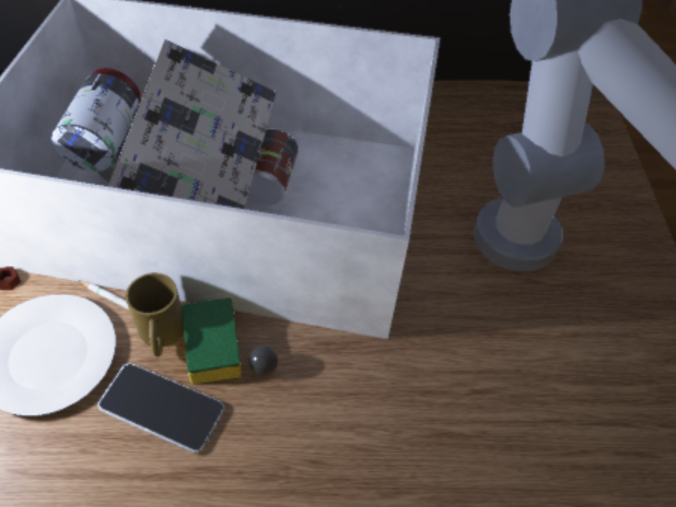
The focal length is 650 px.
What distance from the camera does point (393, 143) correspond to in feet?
3.813

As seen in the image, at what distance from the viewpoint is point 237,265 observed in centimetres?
84.9

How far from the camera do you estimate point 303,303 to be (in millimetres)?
890

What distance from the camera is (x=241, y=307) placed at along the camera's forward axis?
3.047 ft

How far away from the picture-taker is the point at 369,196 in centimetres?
108.6

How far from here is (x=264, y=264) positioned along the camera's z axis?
0.836m

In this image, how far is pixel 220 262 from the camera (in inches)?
33.49

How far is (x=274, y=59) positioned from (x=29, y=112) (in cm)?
39.3

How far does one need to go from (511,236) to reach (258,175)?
1.292 feet

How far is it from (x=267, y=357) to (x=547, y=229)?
1.535 feet

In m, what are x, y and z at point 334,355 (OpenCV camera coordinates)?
(-0.004, 0.142, 0.901)

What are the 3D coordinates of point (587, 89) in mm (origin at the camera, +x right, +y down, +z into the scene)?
(305, -200, 825)

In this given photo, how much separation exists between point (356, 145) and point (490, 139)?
241 mm

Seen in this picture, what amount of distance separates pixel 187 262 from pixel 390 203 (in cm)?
37.1

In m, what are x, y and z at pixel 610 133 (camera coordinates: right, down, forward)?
(0.488, -0.216, 1.212)

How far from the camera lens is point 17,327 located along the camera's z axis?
891 mm

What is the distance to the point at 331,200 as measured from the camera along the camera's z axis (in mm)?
1076
